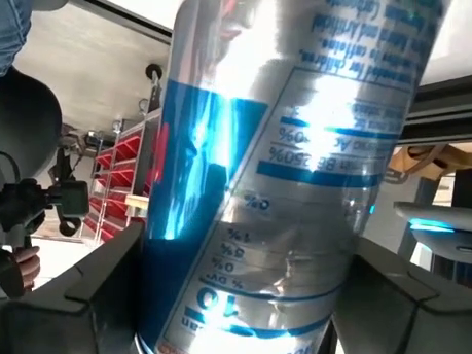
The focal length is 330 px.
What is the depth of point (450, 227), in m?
0.403
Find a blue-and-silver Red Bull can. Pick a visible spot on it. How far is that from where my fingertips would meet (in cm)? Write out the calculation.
Where the fingertips would meet: at (235, 242), depth ≈ 10.9 cm
Blue-and-silver Red Bull can: at (297, 71), depth ≈ 6.3 cm
Forward = object depth - fingertip depth = 6.3 - 10.9 = -4.6 cm
Right of the fingertips ≈ 0.7 cm
Down from the fingertips ≈ -4.0 cm
Straight-line distance = √(forward² + right² + down²) = √((-4.6)² + 0.7² + (-4.0)²) = 6.1 cm
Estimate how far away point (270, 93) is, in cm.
6.5
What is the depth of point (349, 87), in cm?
6.4
